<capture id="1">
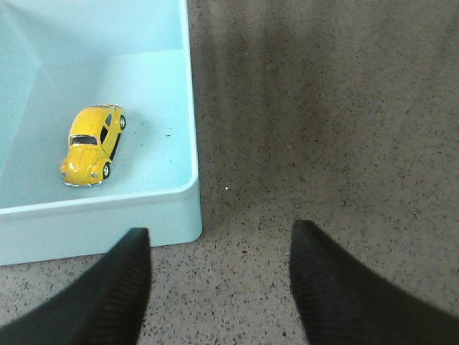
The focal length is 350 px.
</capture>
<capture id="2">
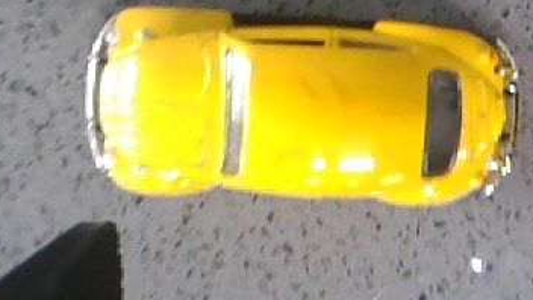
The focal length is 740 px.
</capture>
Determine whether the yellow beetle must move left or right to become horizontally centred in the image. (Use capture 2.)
left
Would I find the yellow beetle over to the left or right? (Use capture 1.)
left
